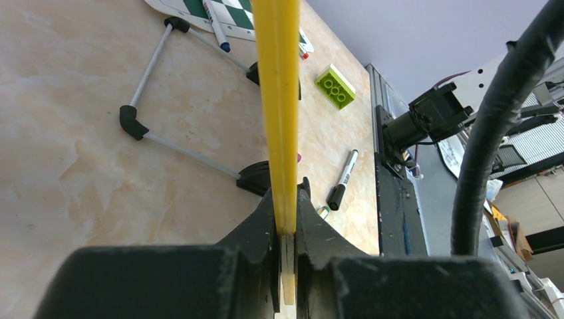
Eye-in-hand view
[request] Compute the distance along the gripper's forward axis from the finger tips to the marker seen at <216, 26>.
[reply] 24.8 cm
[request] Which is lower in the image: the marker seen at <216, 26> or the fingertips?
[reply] the fingertips
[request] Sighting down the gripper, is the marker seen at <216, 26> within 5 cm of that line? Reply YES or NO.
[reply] NO
